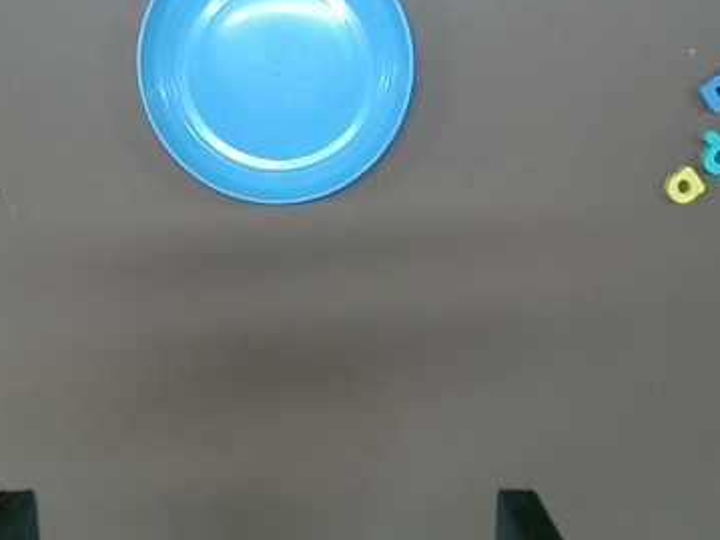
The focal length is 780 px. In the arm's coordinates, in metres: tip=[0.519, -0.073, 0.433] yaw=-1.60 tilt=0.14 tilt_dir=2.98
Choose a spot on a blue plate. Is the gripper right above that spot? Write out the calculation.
Blue plate: at (275, 39)
Where the gripper would land: (314, 167)
Offset right in the picture ≈ -0.027 m
Offset up in the picture ≈ 0.094 m
Picture right, in the arm's axes = (cos(yaw), sin(yaw)) = (cos(-1.60), sin(-1.60)) = (-0.029, -1.000)
Picture up, in the arm's axes = (-sin(yaw), cos(yaw)) = (1.000, -0.029)
Move = offset right × picture right + offset up × picture up = -0.027 × (-0.029, -1.000) + 0.094 × (1.000, -0.029) = (0.095, 0.024) m
Goal = tip + move = (0.519, -0.073) + (0.095, 0.024) = (0.614, -0.049) m
Distance to move = √(0.095² + 0.024²) = 0.098 m
Lined up (within 0.02 m)? 0.098 ≥ 0.02, so no
